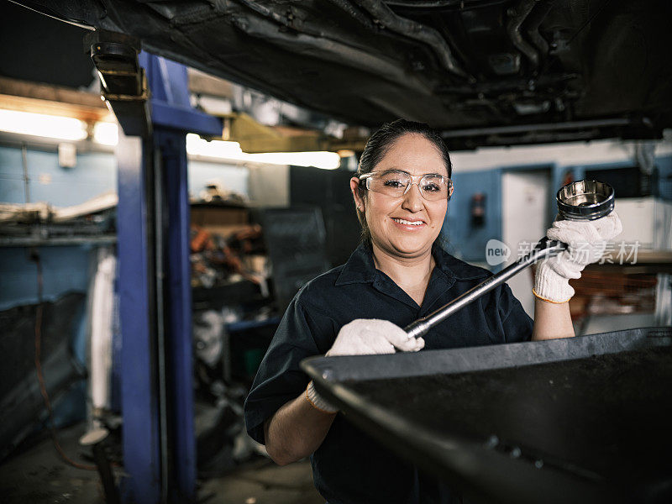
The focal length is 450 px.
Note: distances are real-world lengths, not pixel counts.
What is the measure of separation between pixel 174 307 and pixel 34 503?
131cm

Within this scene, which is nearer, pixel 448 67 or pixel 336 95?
pixel 448 67

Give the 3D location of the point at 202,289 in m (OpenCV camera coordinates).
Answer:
(-0.88, 0.24, 2.95)

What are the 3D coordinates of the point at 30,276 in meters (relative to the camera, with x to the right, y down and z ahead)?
(-2.10, 0.17, 3.11)

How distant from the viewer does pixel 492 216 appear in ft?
19.0

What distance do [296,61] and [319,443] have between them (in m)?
1.11

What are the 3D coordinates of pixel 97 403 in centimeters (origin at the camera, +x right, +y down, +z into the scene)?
(-155, 99, 295)

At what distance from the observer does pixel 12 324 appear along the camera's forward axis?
2746mm

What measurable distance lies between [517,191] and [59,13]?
5.60 metres

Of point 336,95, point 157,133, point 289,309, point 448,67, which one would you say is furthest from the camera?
point 157,133

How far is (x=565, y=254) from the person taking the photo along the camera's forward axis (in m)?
1.10

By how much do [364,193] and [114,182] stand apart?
2.97 m

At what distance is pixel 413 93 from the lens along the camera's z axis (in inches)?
67.2

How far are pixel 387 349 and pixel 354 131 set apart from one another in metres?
1.34

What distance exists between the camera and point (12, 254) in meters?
3.00

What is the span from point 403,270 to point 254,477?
209cm

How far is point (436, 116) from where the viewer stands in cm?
201

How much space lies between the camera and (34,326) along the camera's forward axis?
2887 mm

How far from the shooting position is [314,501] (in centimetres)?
250

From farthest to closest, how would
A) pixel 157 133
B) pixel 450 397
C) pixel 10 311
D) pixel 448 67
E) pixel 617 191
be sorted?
pixel 617 191, pixel 10 311, pixel 157 133, pixel 448 67, pixel 450 397

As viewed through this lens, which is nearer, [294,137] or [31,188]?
[294,137]

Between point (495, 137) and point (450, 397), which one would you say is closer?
point (450, 397)

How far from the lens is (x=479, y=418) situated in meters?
0.71
